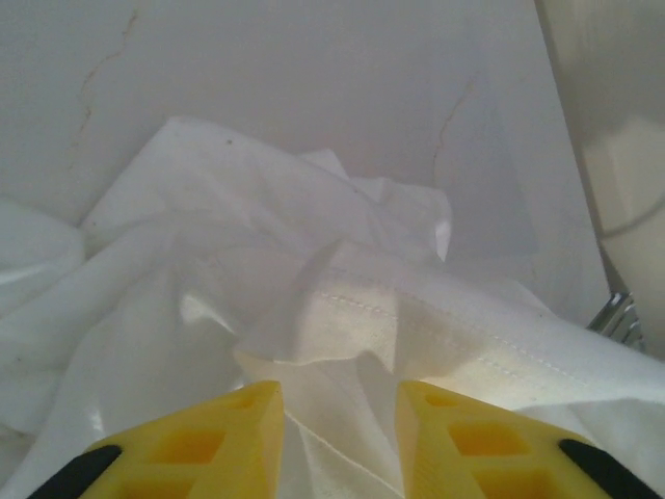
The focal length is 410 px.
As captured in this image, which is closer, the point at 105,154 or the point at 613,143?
the point at 105,154

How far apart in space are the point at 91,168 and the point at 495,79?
0.408m

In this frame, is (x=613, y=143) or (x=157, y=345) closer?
(x=157, y=345)

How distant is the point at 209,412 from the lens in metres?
0.075

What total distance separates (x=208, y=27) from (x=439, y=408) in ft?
0.853

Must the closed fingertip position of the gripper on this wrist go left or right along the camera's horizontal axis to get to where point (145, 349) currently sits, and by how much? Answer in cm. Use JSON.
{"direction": "left", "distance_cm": 8.3}

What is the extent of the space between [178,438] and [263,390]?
19 millimetres

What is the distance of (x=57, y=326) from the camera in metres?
0.173

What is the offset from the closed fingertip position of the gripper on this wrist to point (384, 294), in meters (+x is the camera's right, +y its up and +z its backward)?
(0.012, 0.023, -0.010)

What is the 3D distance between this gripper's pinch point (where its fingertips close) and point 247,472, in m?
0.035

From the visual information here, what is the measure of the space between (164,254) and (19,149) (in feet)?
0.272

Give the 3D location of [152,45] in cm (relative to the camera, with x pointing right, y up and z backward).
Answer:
(-10.2, 11.5, -22.9)

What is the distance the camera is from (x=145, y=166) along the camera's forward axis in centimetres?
19.7

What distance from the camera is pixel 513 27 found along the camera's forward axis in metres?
0.480

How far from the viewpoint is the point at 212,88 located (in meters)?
0.248

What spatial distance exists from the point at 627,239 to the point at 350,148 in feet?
1.683

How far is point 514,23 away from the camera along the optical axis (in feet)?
1.579

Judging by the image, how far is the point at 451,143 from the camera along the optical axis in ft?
1.263

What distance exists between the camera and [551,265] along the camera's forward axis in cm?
47.8

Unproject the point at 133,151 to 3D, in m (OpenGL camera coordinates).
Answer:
(-0.107, 0.052, -0.218)

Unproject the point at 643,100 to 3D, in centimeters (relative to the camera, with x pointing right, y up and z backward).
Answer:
(40.4, 19.3, -52.5)

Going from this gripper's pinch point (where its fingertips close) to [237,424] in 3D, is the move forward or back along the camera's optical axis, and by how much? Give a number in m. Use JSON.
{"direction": "back", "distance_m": 0.023}

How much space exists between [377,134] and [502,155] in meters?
0.182

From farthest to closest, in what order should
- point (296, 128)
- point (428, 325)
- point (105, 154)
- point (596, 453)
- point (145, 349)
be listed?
point (296, 128) → point (105, 154) → point (145, 349) → point (428, 325) → point (596, 453)

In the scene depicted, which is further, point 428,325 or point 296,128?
point 296,128

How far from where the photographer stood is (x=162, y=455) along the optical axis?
0.209 feet

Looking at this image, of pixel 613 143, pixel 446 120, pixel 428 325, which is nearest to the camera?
pixel 428 325
